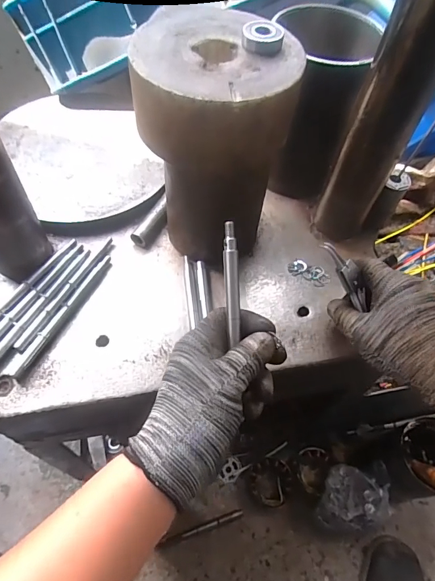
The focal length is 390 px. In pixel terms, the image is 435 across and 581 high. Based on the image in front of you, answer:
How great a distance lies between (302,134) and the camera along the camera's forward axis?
46.2cm

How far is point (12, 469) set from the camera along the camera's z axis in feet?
2.410

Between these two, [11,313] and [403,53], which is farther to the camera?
[11,313]

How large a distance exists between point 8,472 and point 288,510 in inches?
20.75

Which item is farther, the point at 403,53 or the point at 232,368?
the point at 403,53

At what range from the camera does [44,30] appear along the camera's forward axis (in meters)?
0.529

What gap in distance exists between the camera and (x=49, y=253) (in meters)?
0.462

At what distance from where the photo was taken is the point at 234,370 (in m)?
0.282

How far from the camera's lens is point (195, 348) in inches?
11.87

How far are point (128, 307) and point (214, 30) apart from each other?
28.5 centimetres

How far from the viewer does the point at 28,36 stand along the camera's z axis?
0.535 meters

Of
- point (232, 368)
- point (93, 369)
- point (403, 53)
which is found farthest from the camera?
point (93, 369)

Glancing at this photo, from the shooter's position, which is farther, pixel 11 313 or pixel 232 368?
pixel 11 313

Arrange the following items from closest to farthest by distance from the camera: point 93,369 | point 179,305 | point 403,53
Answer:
point 403,53 < point 93,369 < point 179,305

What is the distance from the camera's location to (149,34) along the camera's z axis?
0.331 m

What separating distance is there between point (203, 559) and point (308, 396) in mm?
342

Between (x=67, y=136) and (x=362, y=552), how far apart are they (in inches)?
33.30

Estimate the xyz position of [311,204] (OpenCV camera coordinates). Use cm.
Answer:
(12.9, -11.7, 53.6)

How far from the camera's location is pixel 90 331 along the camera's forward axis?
0.420 meters

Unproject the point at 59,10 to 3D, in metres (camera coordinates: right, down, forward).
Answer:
(-0.209, -0.371, 0.519)

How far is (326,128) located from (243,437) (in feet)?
1.913

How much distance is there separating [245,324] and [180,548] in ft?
1.850

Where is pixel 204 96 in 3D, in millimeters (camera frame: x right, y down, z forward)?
(-10, -144, 289)
